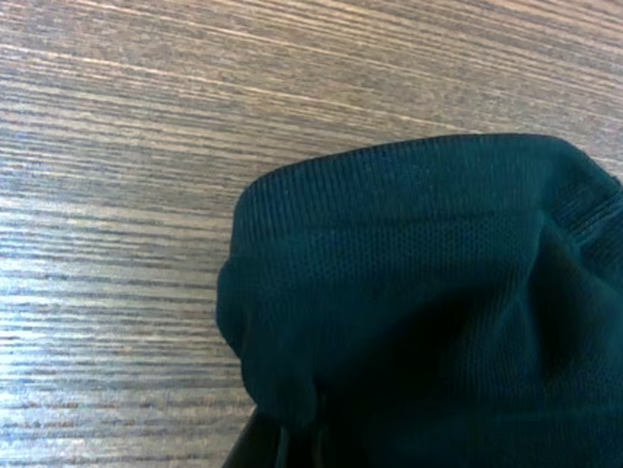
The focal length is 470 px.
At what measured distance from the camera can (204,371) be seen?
99 millimetres

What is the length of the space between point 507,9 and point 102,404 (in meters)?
0.16

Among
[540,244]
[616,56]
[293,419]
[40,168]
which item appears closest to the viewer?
[293,419]

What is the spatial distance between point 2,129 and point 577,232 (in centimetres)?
14.2

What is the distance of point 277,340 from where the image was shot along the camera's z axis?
100 mm

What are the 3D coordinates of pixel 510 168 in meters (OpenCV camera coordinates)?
(0.048, -0.016, 0.115)

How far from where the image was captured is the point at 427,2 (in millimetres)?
141

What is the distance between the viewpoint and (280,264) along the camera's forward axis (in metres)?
0.10

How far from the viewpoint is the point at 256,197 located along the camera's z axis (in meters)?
0.10

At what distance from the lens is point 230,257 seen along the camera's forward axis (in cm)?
10.5

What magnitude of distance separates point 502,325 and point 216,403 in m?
0.07

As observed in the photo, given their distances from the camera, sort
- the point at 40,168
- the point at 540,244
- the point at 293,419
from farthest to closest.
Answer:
the point at 540,244
the point at 40,168
the point at 293,419

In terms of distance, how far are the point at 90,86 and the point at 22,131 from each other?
1.8 centimetres

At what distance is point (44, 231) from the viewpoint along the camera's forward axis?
0.317 feet

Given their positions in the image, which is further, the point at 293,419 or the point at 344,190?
the point at 344,190

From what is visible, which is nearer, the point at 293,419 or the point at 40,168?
the point at 293,419

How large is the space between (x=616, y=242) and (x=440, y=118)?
0.193 feet

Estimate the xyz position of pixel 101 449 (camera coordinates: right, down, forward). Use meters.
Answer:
(-0.041, 0.042, 0.090)

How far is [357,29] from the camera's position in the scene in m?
0.13

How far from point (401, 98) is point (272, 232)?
0.06 metres

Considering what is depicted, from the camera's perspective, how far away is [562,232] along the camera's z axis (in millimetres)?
126

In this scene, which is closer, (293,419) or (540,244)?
(293,419)

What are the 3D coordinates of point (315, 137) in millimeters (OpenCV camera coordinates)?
(1, -24, 119)
